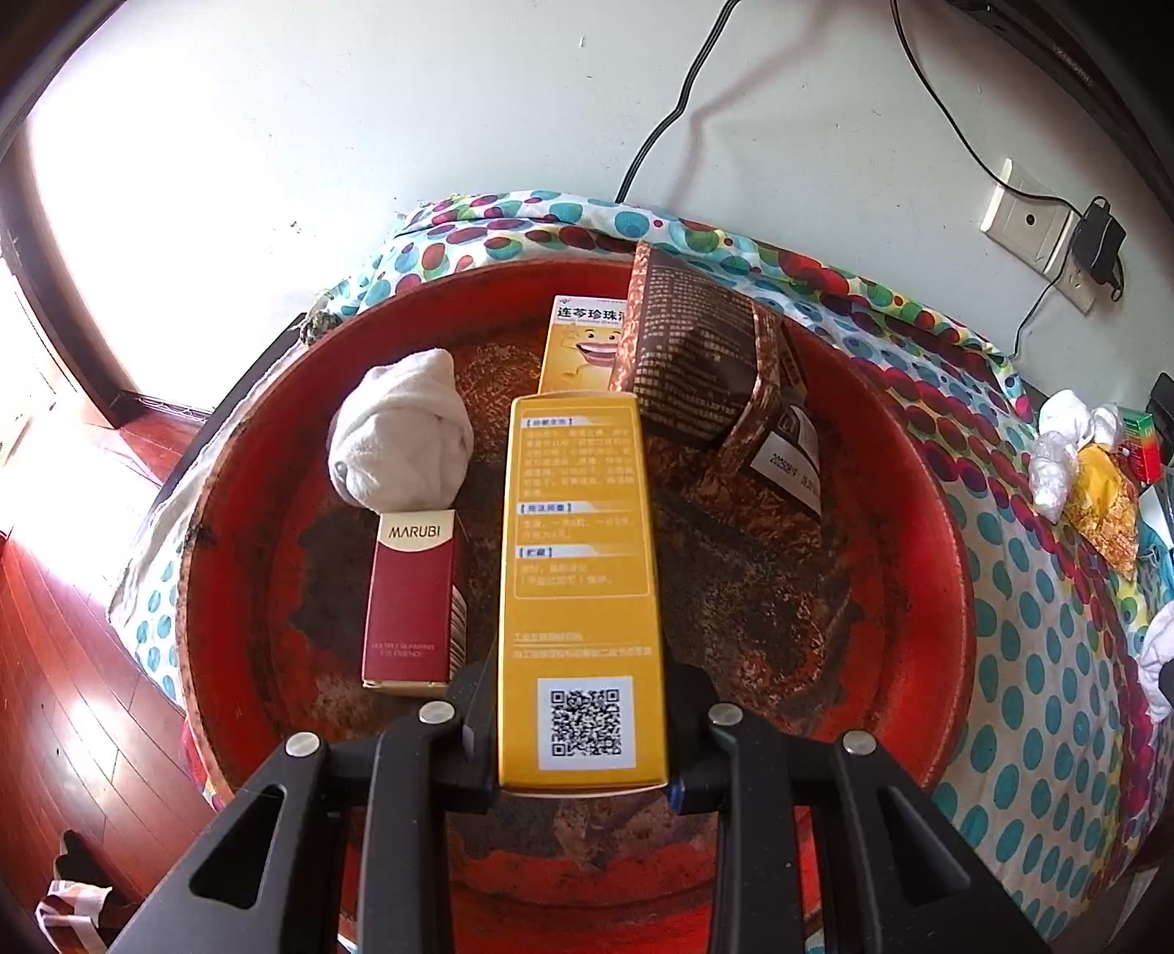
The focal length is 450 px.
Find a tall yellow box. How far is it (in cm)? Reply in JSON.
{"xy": [580, 660], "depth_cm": 7.8}
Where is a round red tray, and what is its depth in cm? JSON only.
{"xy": [866, 641], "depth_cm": 15.9}
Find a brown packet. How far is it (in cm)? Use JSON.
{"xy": [711, 365], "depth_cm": 14.5}
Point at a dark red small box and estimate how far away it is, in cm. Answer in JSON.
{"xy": [413, 647], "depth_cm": 12.9}
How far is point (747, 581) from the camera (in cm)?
17.5
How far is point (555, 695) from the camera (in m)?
0.07
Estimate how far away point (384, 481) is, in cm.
14.8
